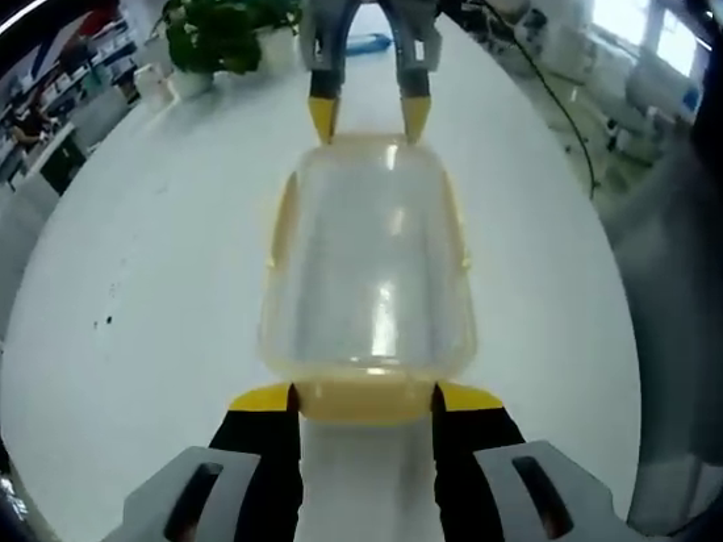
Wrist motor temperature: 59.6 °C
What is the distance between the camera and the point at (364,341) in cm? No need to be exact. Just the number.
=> 20
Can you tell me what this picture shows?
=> A fisheye view of a clear plastic container with yellowish edges between yellow-tipped gripper fingers over a white table, with a leafy plant and a cluttered room in the background.
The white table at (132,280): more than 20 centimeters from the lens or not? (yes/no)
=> Yes
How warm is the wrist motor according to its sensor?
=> 59.6 °C
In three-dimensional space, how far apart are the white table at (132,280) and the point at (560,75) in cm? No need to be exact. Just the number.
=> 388
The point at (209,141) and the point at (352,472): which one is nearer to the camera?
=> point at (352,472)
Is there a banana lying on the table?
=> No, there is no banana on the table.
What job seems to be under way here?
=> Grippers seem to be handling a clear plastic container over a table.
